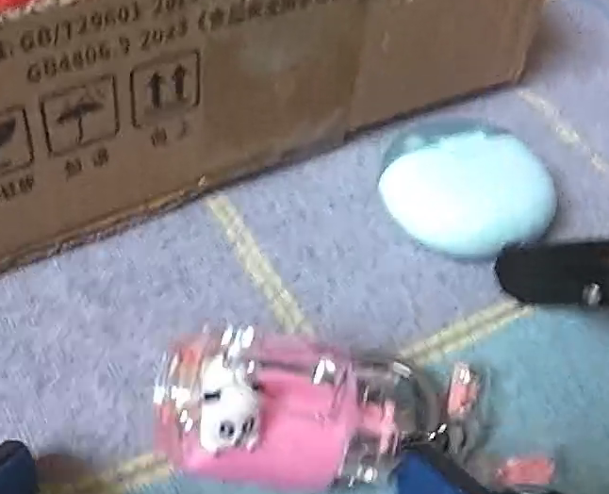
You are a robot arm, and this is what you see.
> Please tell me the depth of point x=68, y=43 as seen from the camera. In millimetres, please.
152
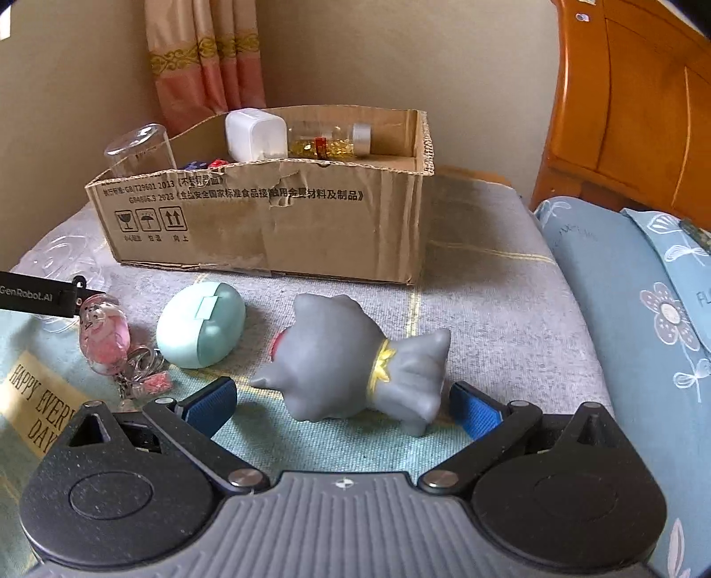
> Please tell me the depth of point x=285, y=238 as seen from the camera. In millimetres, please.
195
